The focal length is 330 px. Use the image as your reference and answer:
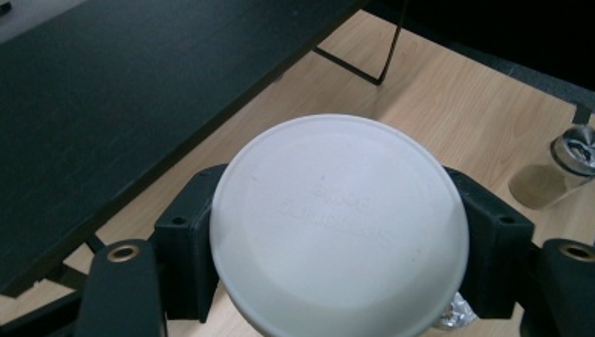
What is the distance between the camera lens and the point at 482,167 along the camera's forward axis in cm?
59.3

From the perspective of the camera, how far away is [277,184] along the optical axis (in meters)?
0.095

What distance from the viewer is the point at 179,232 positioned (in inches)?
3.08

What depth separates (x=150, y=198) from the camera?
0.533m

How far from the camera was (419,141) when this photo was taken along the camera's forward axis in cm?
61.6

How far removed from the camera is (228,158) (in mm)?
579

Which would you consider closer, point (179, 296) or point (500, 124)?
point (179, 296)

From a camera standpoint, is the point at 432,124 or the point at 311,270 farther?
the point at 432,124

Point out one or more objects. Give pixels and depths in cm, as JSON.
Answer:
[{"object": "round white lid", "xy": [341, 230], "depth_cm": 9.0}]

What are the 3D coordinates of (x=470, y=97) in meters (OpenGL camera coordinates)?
(0.351, 0.145, -0.680)

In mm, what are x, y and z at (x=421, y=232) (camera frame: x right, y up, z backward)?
(33, -17, -90)

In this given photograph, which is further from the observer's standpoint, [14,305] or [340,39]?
[340,39]

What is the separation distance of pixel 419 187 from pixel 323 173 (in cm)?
2.8

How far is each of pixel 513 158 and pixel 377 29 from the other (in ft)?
1.341

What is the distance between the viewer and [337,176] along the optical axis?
0.317ft

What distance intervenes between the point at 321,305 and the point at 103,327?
0.047 meters

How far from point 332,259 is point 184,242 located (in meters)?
0.037

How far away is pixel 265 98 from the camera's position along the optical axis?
2.157 ft
